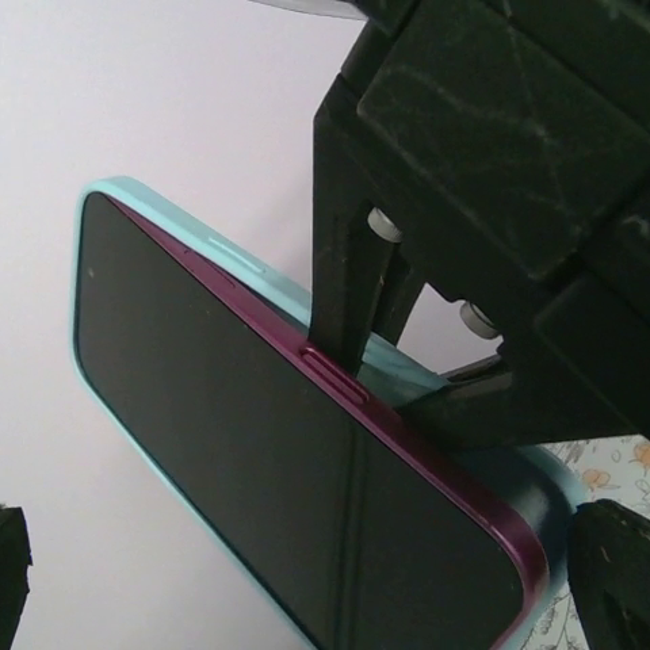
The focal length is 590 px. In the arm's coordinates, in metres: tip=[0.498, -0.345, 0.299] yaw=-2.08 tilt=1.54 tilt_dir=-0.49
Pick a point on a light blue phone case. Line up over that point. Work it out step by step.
Light blue phone case: at (211, 243)
Spot straight below the gripper: (416, 644)
Gap right in the image ≈ 0.001 m
Gap up in the image ≈ 0.068 m
Image right, in the arm's axes = (cos(yaw), sin(yaw)) = (cos(-2.08), sin(-2.08)) = (-0.487, -0.873)
Image up, in the arm's axes = (-sin(yaw), cos(yaw)) = (0.873, -0.487)
Move = gap right × image right + gap up × image up = 0.001 × (-0.487, -0.873) + 0.068 × (0.873, -0.487) = (0.059, -0.034) m
Goal = tip + move = (0.498, -0.345) + (0.059, -0.034) = (0.557, -0.379) m
Distance to move = √(0.059² + (-0.034)²) = 0.068 m
Already lined up (within 0.02 m)? 0.068 ≥ 0.02, so no
